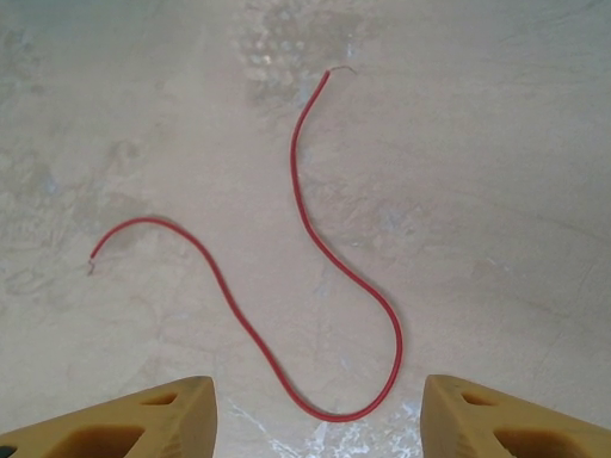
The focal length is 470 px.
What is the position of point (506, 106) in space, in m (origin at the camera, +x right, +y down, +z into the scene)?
(0.115, -0.070, 0.264)

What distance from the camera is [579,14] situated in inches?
10.30

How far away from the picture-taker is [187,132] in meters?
0.35

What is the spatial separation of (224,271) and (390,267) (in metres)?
0.11

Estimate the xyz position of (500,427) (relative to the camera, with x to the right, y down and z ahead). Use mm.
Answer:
(30, 30, 71)

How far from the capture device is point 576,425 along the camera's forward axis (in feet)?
0.23

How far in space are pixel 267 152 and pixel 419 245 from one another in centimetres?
12.0

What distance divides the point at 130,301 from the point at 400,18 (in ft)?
0.86

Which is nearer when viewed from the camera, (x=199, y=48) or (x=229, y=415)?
(x=229, y=415)

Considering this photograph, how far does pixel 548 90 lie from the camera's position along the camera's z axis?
0.845 ft

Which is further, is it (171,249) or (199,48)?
(199,48)

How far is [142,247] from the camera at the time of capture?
0.33m

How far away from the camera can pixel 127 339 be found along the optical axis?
0.32m

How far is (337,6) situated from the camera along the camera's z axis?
325 millimetres

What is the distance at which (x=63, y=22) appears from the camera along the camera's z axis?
0.43 metres

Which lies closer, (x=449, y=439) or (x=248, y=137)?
(x=449, y=439)

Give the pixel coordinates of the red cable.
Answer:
(298, 202)

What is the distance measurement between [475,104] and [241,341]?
7.82 inches
